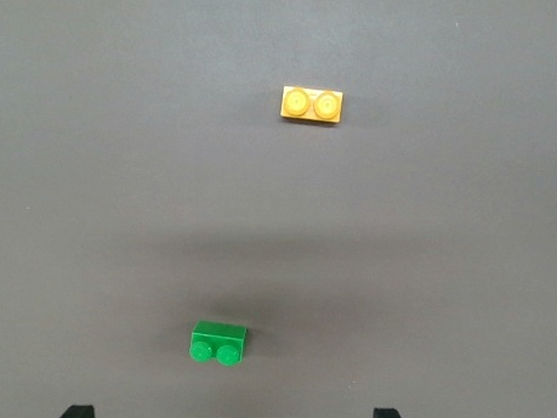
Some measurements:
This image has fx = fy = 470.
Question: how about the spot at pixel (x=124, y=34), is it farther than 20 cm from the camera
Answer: Yes.

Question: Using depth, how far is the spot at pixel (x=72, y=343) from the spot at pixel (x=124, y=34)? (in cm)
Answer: About 38.9 cm.

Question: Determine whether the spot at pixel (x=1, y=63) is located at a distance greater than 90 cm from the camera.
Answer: No.

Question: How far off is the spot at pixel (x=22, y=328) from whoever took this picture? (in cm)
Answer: About 59.8 cm.

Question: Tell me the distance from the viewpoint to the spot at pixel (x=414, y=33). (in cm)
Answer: About 52.5 cm.

